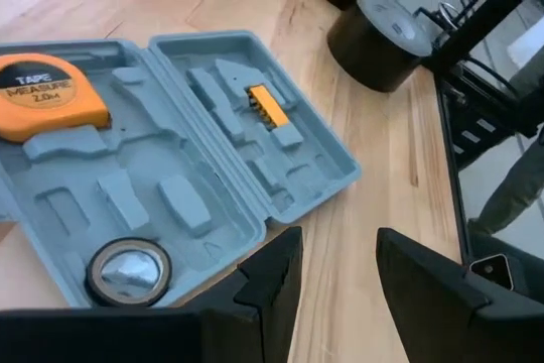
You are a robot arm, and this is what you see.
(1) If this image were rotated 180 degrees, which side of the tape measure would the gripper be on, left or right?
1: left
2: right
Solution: 1: left
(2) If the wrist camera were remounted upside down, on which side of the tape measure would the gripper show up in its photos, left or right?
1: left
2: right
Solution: 1: left
